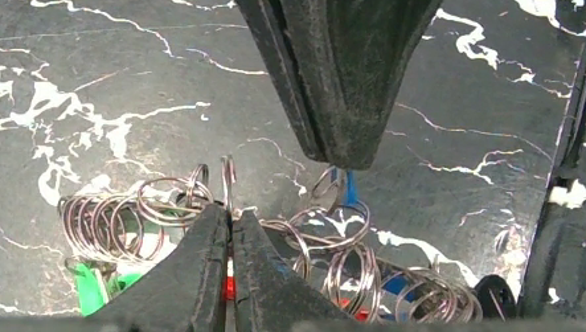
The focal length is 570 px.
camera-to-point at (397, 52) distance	0.127 m
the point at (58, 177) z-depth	0.265 m
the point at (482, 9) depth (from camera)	0.300 m
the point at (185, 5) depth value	0.309 m
